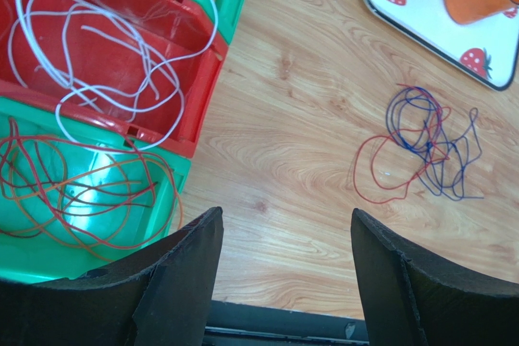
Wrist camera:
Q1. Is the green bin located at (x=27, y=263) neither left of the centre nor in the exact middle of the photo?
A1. no

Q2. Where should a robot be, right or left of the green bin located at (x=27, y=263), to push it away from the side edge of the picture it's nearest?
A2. left

